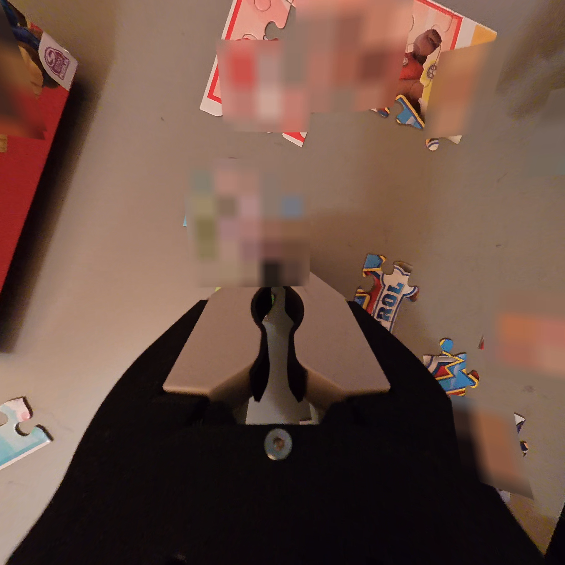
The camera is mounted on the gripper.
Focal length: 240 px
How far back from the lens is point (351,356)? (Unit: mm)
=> Around 74 millimetres.
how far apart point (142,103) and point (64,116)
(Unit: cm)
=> It's about 4.5 centimetres.
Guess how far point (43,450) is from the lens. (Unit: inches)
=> 5.8 inches from the camera.
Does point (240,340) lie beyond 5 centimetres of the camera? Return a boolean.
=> true
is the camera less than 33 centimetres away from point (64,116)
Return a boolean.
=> true
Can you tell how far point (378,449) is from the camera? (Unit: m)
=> It's about 0.049 metres away.
